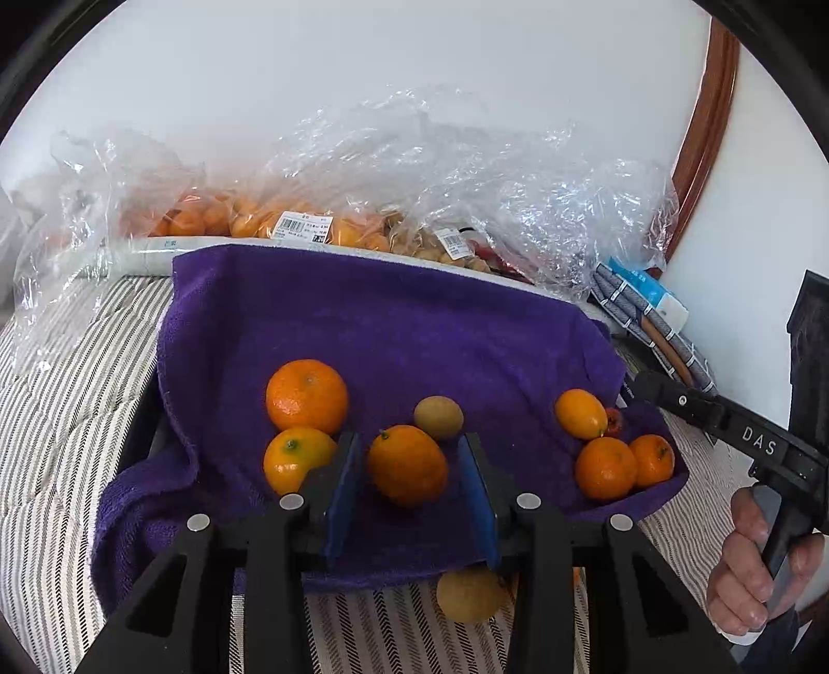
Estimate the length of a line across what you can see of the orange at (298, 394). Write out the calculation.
Actual size: about 3.9 cm
Edges: (265, 392), (348, 399)
Size in pixels = sqrt((348 - 265)^2 + (399 - 392)^2) = 83 px
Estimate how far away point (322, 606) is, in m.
0.096
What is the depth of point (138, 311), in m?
0.176
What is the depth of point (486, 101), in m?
0.290
